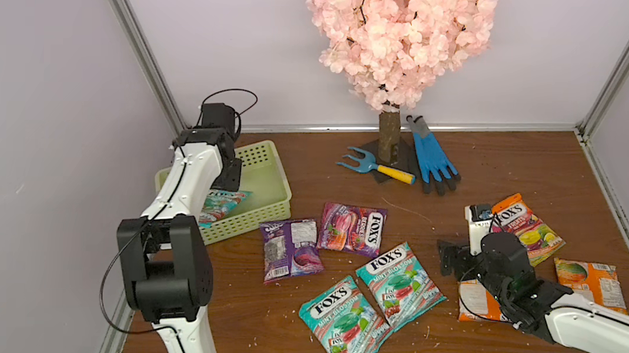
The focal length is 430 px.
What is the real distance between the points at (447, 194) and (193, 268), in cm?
70.9
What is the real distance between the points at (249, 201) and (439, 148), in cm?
52.6
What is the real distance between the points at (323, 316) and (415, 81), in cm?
51.7
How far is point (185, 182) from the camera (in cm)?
59.9
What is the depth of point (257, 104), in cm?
92.0
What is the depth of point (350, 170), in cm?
114.0
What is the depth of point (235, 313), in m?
0.902
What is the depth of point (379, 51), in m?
0.718
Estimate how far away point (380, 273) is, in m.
0.922
